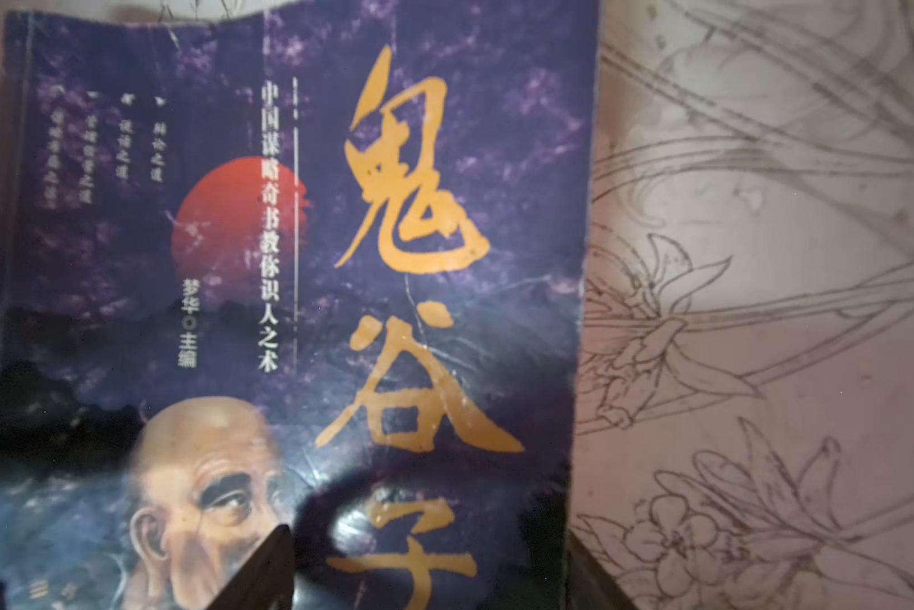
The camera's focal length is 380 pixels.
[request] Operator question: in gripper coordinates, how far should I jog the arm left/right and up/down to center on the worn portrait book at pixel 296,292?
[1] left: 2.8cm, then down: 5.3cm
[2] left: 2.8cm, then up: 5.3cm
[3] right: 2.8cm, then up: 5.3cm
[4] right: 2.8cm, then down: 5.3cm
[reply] [2]
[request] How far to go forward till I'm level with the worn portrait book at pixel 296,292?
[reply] 2.5cm.
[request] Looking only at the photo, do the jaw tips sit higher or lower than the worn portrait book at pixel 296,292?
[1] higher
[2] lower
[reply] [2]
